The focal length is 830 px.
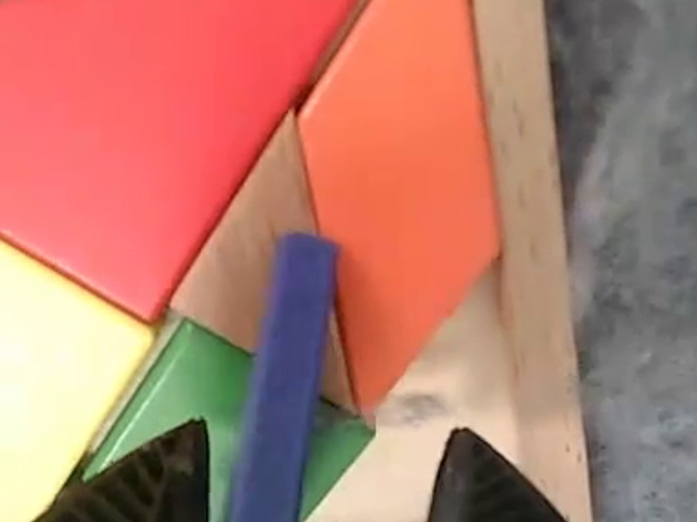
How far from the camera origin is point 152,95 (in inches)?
4.45

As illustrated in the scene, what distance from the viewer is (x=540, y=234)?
123 millimetres

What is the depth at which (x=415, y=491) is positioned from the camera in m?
0.144

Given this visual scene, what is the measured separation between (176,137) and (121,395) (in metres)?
0.042

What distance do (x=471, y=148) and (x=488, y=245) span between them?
0.014 m

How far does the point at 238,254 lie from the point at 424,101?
0.033m

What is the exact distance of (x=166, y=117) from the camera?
114 millimetres

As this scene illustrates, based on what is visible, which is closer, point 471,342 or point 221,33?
point 221,33

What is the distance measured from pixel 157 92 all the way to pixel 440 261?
0.153ft

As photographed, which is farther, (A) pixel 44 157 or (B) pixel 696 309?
(B) pixel 696 309

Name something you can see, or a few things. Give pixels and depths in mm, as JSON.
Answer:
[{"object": "red triangle", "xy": [75, 119], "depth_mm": 114}]

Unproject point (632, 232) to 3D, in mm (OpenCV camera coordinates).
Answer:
(43, -4, 133)

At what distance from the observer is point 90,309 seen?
4.79 inches

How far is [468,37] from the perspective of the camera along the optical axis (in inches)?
4.47

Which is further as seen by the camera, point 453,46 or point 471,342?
point 471,342

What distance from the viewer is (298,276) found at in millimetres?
117

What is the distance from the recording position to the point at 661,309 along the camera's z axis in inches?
5.40

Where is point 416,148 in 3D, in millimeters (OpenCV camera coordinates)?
(9, -15, 117)
